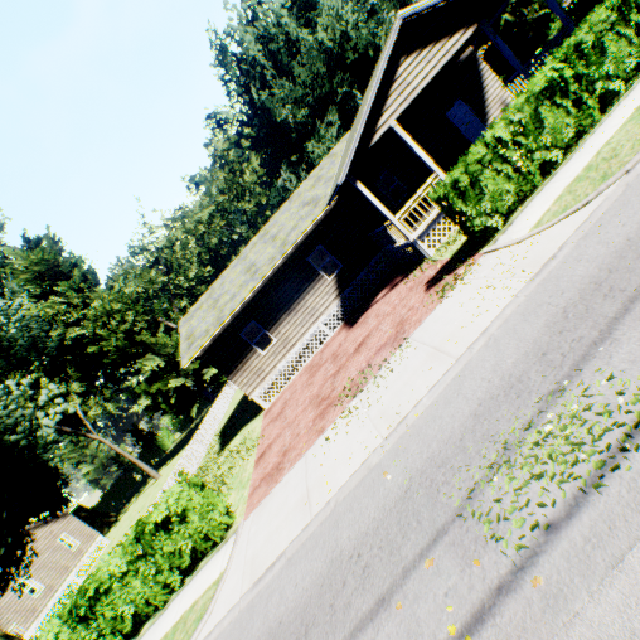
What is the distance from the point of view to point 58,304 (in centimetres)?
4073

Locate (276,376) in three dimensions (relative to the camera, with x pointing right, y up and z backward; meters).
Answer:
(-2.19, -2.93, -20.74)

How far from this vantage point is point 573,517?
358 cm

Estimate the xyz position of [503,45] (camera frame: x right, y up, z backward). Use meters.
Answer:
(6.89, 10.22, -15.15)

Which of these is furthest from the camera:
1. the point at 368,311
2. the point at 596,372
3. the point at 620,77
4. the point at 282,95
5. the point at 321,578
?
the point at 282,95

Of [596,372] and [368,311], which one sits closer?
[596,372]

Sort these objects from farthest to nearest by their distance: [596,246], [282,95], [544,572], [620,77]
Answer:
1. [282,95]
2. [620,77]
3. [596,246]
4. [544,572]

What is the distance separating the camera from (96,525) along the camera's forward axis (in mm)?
48404

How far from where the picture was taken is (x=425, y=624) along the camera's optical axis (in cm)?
405

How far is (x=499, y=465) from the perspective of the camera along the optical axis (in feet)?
15.6

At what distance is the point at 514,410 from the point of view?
5297 mm

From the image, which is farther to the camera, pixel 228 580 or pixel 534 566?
pixel 228 580

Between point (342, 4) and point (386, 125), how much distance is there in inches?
1634

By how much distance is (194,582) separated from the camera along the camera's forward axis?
1043cm

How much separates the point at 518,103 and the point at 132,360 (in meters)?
41.4

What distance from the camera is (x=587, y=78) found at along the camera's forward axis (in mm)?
10983

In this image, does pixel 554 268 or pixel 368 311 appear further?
pixel 368 311

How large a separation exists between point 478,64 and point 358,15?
1276 inches

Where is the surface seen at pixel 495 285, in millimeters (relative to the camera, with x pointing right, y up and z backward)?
(3859, 740, -8657)

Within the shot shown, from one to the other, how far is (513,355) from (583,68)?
9.70m

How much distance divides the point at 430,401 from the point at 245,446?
13019 mm

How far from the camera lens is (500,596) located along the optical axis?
142 inches

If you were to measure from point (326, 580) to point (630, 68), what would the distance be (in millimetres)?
14844
